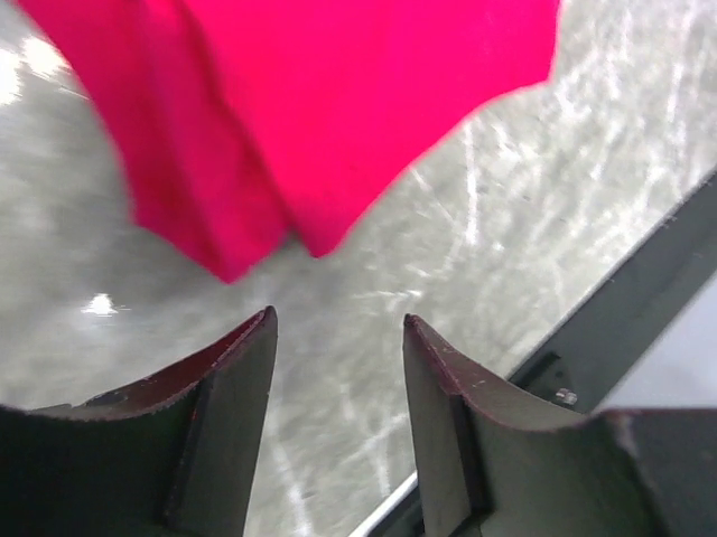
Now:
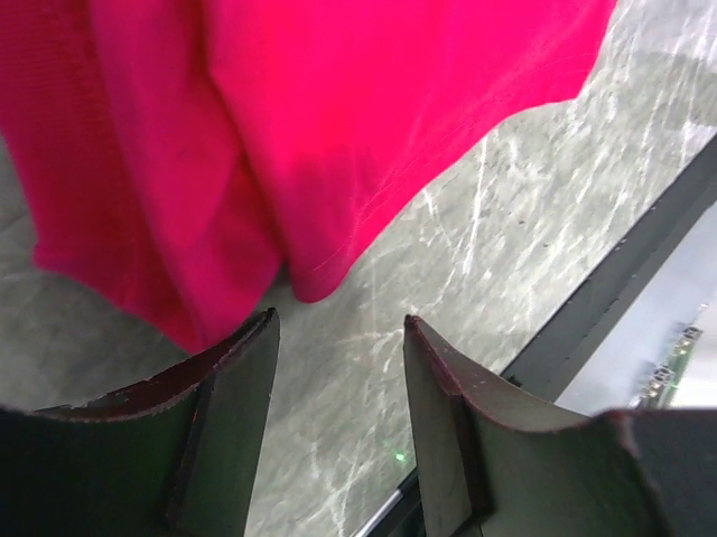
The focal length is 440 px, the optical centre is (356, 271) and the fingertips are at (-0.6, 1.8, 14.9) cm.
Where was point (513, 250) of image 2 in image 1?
[523, 223]
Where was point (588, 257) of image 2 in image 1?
[624, 233]
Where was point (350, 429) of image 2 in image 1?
[377, 378]
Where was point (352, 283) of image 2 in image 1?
[357, 246]
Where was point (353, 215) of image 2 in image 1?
[344, 197]
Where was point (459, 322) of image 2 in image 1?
[475, 290]
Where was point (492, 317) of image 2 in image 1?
[512, 288]
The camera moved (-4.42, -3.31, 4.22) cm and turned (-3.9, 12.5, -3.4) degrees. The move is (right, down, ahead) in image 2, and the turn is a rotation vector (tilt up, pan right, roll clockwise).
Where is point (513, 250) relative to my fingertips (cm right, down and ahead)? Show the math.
Same point in image 1: (523, 223)
Lens distortion: small
Without the rotation = (523, 223) rotated by (3.9, -12.5, 3.4) degrees = (424, 203)
Disparity in x = 424 − 513 = -89 px
Pixels from centre = 424 − 356 = 68 px
Depth = (focal length × move right − pixels from centre × move ahead) / disparity = (440 × (-4.42) − 68 × 4.22) / (-89) = (-1944.8 − 286.96) / (-89) = -2231.76 / (-89) = 25.1 cm
Right of the camera = (x − centre x) × depth / focal length = (513 − 356) × 25.1 / 440 = 9.0 cm
Down from the camera = (y − centre y) × depth / focal length = (250 − 271) × 25.1 / 440 = -1.2 cm
Offset = (right, down, depth) − fingertips = (9.0, -1.2, 25.1) − (-0.6, 1.8, 14.9) = (9.6, -3.0, 10.2) cm
Between the fingers? no
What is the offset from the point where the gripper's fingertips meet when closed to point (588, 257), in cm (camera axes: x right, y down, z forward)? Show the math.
Same point in image 1: (624, 233)
Lens distortion: small
Without the rotation = (624, 233) rotated by (3.9, -12.5, 3.4) degrees = (510, 220)
Disparity in x = 510 − 588 = -78 px
Pixels from centre = 510 − 356 = 154 px
Depth = (focal length × move right − pixels from centre × move ahead) / disparity = (440 × (-4.42) − 154 × 4.22) / (-78) = (-1944.8 − 649.88) / (-78) = -2594.68 / (-78) = 33.3 cm
Right of the camera ≈ 17.8 cm
Down from the camera ≈ -1.0 cm
Offset = (right, down, depth) − fingertips = (17.8, -1.0, 33.3) − (-0.6, 1.8, 14.9) = (18.4, -2.8, 18.4) cm
Between the fingers? no
